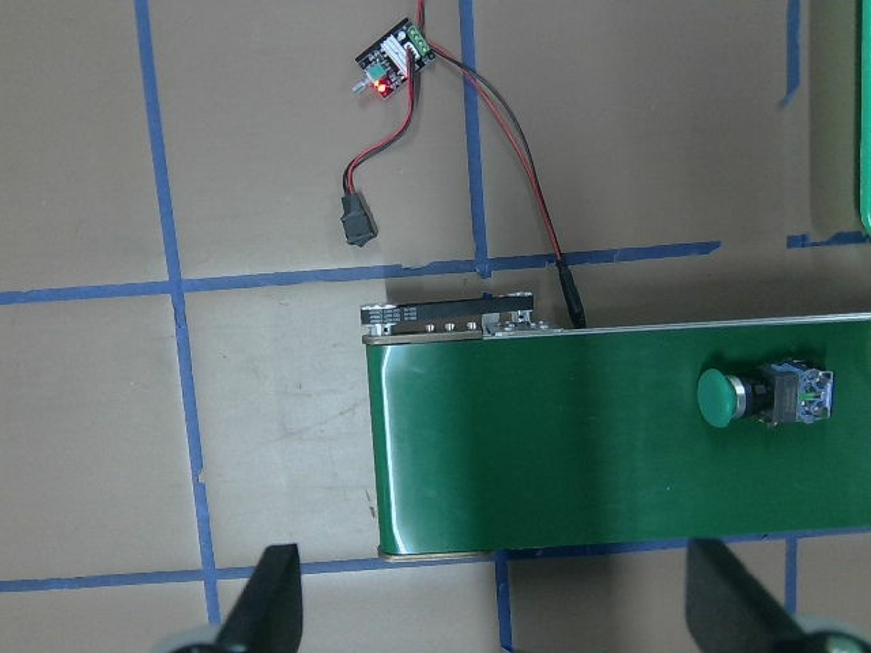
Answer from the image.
Find the depth of the circuit board at column 383, row 60. Measure in millimeters. Leave out the unit.
Answer: 467
Approach-axis distance from fingertips to the green button at column 717, row 397, please. Measure in millimeters. Leave out the unit.
Answer: 256
Distance and direction, both horizontal and vertical, from the gripper's aim to the circuit board at column 383, row 60 in millimeters? Leave out the unit. Positive means right and down.
Answer: (-57, -220)
